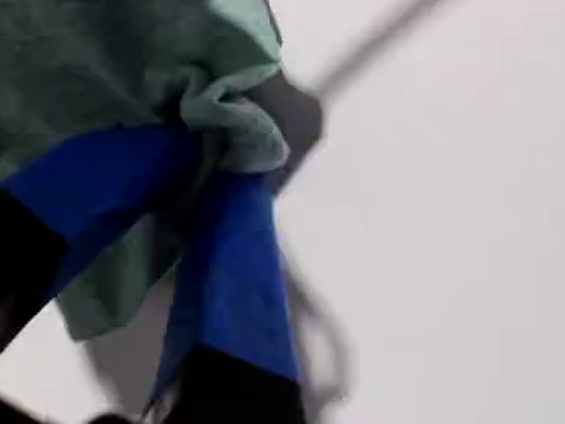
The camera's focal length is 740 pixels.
Which is nearer to the camera, would you say: the spot at (356, 364) or the spot at (47, 399)? Answer in a sentence.
Answer:
The spot at (356, 364) is closer to the camera.
So is the spot at (490, 297) further from the camera than 300 mm, would you say? True or false?
Answer:
false
Which would the camera see as farther away: the spot at (94, 62) or the spot at (456, 252)? Answer in a sentence.
Answer:
The spot at (456, 252) is the more distant one.
Let me know the depth of the spot at (320, 14). [mm] Tell me briefly.
Answer:
Close to 153 mm.
So how far away from us is the spot at (403, 112) in this picture in mm? Answer in a sentence.
Answer:
The depth is 163 mm.
Give an estimate of the distance between the spot at (403, 112) and the spot at (320, 14). [mm] Tell me briefly.
Answer:
Around 28 mm.
